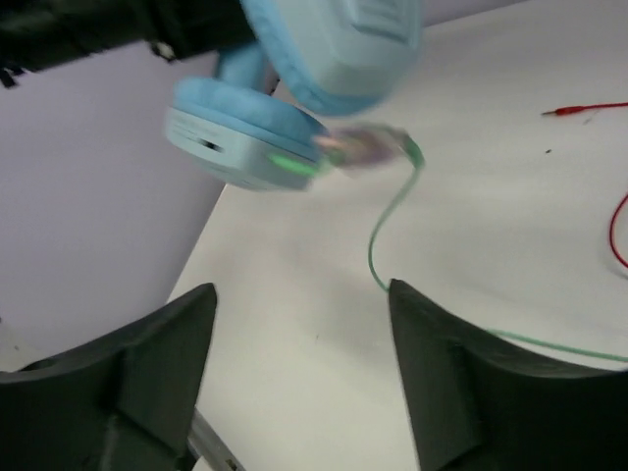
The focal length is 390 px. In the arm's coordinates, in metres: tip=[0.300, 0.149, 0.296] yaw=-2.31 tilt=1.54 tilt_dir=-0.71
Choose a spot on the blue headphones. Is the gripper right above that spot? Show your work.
Blue headphones: at (339, 61)
Where the gripper would land: (519, 414)
Error right in the picture ≈ 0.038 m, ignoring height (the point only appears left of the landing spot because of the viewpoint)
Error up in the picture ≈ 0.094 m
Picture right, in the arm's axes = (cos(yaw), sin(yaw)) = (cos(-2.31), sin(-2.31)) = (-0.674, -0.739)
Picture up, in the arm's axes = (-sin(yaw), cos(yaw)) = (0.739, -0.674)
Move = error right × picture right + error up × picture up = 0.038 × (-0.674, -0.739) + 0.094 × (0.739, -0.674) = (0.044, -0.091) m
Target = tip + move = (0.300, 0.149) + (0.044, -0.091) = (0.344, 0.058) m
Distance to move = √(0.044² + (-0.091)²) = 0.101 m
Lined up (within 0.02 m)? 0.101 ≥ 0.02, so no
